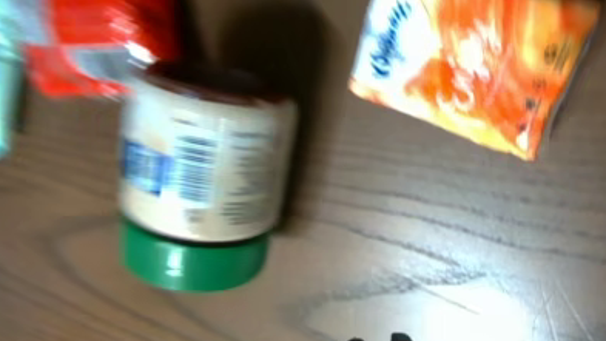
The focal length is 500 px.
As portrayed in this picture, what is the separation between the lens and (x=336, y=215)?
0.24 meters

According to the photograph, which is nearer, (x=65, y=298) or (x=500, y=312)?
(x=500, y=312)

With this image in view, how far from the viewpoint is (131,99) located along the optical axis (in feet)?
0.65

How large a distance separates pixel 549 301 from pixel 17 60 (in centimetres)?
31.4

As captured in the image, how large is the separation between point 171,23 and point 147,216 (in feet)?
0.32

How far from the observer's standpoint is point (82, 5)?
0.24 metres

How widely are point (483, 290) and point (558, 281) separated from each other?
0.104ft

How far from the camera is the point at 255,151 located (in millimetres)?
195

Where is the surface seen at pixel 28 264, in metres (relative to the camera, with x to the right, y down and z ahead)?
(-0.191, 0.067, 0.374)

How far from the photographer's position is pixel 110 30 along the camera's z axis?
238 millimetres

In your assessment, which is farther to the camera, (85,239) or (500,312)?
(85,239)

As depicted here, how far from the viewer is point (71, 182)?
330mm

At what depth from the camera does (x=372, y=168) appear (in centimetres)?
22.4

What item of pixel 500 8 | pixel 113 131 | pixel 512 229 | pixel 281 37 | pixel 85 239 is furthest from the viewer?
pixel 85 239

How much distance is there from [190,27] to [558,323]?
0.22 meters

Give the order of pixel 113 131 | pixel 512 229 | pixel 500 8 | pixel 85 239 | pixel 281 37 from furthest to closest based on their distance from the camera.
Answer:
pixel 85 239 → pixel 113 131 → pixel 281 37 → pixel 512 229 → pixel 500 8

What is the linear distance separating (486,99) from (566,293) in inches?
3.57

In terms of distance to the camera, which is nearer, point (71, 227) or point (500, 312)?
point (500, 312)

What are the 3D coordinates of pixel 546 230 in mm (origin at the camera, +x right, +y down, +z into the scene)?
(98, 24, 189)

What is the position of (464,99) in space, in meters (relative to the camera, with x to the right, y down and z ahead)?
(0.056, -0.024, 0.167)

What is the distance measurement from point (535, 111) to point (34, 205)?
0.32m

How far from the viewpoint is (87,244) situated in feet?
1.10

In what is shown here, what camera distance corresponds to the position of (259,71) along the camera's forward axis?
243 mm
